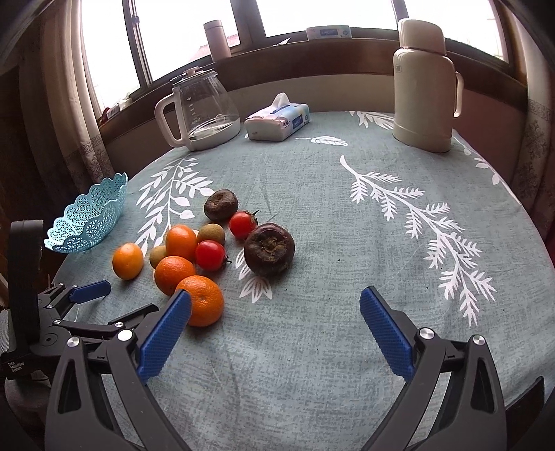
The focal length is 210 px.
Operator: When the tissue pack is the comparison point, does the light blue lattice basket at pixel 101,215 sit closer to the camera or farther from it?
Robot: Closer.
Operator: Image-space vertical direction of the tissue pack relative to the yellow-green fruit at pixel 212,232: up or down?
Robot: Up.
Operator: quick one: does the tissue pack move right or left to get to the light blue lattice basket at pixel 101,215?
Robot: Left.
